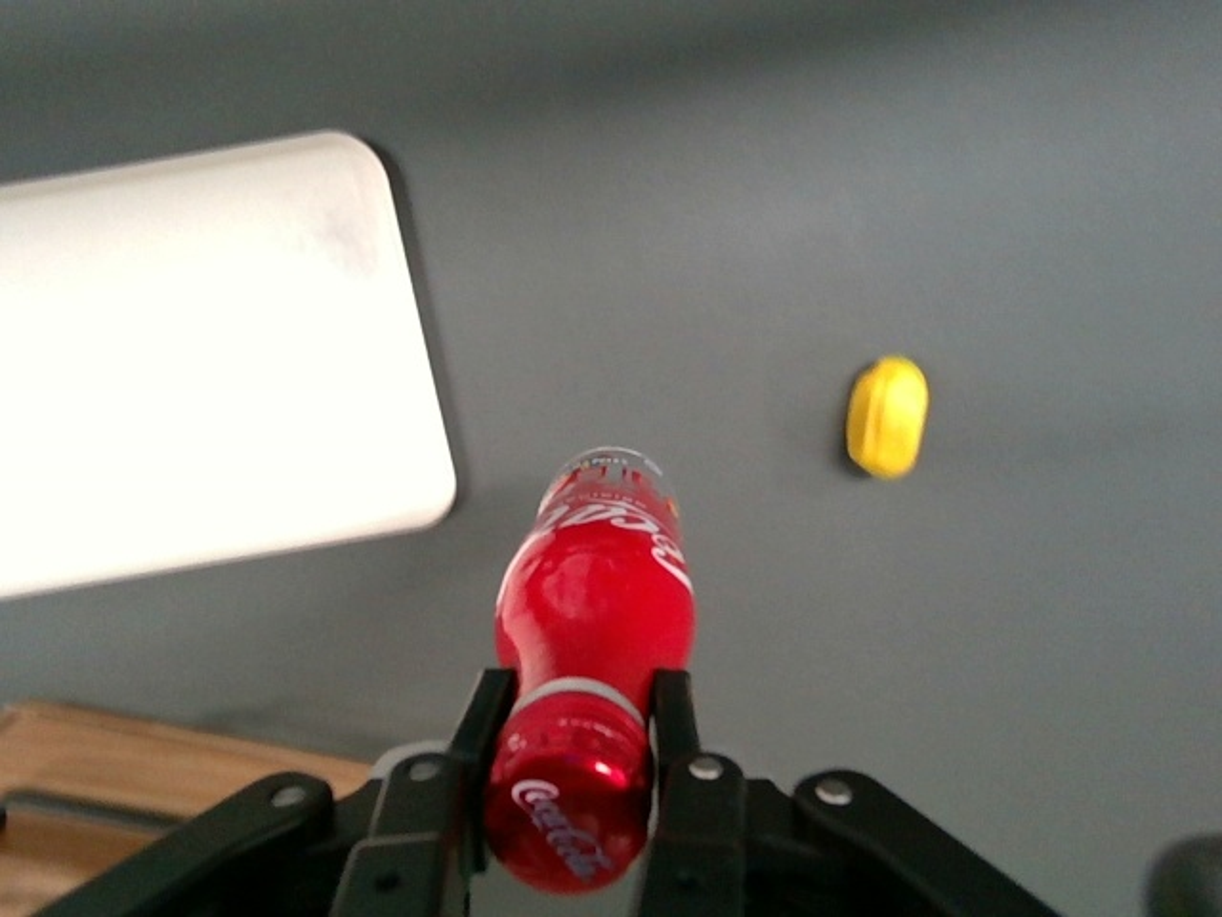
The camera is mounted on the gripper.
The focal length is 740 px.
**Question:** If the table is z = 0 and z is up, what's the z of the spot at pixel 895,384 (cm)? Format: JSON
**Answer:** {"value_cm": 4.0}

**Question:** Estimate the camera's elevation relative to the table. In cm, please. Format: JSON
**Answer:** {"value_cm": 51.4}

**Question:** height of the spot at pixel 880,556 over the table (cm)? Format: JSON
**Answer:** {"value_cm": 0.0}

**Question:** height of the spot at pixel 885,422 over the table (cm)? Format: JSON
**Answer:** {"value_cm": 4.3}

